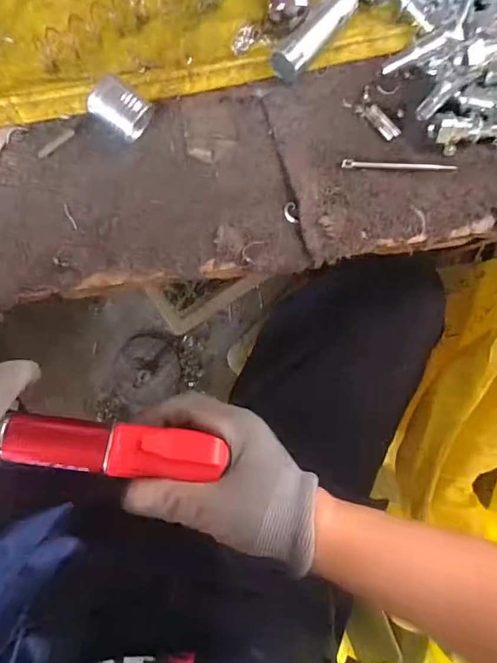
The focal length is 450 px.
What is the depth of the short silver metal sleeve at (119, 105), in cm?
29.4
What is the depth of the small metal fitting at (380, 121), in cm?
32.6
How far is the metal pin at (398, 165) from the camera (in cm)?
32.6
